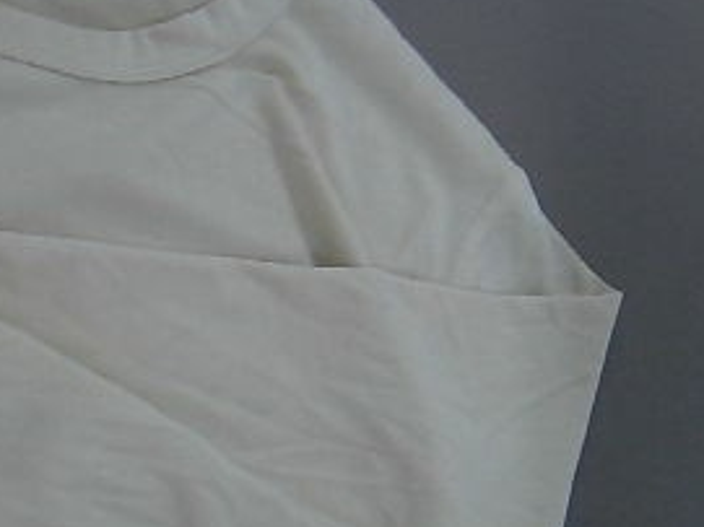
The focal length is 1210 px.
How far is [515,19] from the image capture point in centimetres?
50.7

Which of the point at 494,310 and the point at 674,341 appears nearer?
the point at 494,310

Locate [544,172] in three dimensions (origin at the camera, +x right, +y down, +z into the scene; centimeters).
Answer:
(7.6, -3.6, 49.4)

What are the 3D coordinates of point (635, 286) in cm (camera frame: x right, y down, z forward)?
(11.8, 1.0, 51.4)

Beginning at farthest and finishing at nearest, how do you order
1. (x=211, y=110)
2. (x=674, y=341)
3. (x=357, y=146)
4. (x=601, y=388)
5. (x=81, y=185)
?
(x=674, y=341), (x=601, y=388), (x=357, y=146), (x=211, y=110), (x=81, y=185)

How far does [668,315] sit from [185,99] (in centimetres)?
24.1

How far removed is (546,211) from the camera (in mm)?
489

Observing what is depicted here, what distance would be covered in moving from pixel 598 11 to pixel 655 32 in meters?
0.04

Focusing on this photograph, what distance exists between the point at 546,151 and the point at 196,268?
0.601 feet

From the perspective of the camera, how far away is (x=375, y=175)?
0.43 meters

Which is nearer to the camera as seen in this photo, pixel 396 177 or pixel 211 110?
pixel 211 110

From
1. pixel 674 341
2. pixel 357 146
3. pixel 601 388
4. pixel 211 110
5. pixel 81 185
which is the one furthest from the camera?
pixel 674 341

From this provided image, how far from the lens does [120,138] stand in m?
0.37

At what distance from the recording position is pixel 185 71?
0.39 metres

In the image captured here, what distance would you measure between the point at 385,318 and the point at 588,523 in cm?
12.4

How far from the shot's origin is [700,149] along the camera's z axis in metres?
0.57

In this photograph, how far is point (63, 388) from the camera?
1.091ft

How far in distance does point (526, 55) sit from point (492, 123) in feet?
0.13

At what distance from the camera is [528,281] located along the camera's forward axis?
46.9cm

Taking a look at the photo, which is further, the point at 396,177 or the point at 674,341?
the point at 674,341

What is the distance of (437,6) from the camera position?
478 mm

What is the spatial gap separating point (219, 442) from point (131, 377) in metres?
0.04

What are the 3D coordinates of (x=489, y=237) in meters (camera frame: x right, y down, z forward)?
(0.052, -0.009, 0.462)
